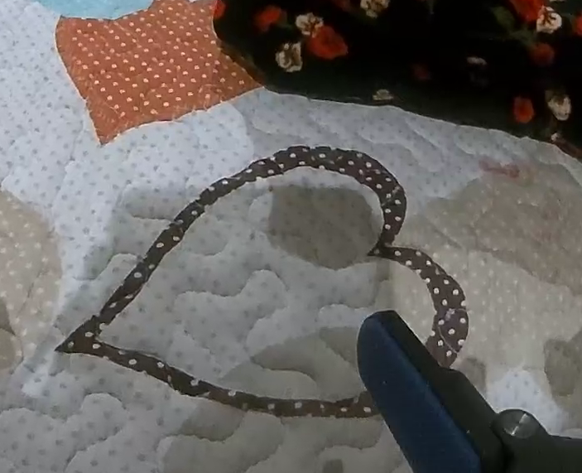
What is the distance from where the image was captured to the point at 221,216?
176 mm

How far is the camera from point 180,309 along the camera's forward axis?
15.5cm

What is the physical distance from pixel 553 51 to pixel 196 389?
0.168 m

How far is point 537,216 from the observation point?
0.207 m

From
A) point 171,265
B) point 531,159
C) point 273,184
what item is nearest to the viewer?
point 171,265

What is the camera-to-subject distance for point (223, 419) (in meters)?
0.141

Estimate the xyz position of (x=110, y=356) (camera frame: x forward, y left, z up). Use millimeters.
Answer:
(141, 51, -37)

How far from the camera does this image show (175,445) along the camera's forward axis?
13.3 centimetres

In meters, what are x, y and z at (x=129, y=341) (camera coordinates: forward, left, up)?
(0.145, 0.047, -0.032)

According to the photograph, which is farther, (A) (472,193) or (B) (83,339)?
(A) (472,193)

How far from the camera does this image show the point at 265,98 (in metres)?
0.210

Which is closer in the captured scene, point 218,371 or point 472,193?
point 218,371

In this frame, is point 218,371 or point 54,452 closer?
point 54,452

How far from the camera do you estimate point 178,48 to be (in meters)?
0.212

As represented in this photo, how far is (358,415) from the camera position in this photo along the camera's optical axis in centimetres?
15.2

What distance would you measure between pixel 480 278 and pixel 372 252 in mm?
45

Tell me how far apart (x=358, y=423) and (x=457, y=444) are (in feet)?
0.252

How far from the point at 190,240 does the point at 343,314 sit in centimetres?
5.7

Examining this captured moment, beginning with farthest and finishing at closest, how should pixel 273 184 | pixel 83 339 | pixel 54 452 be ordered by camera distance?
pixel 273 184 → pixel 83 339 → pixel 54 452

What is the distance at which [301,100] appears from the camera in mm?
213

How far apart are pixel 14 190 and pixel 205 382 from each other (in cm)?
9.5

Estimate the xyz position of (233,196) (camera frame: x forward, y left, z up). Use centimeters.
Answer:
(18.1, 2.0, 1.4)

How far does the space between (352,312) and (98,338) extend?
3.20 inches
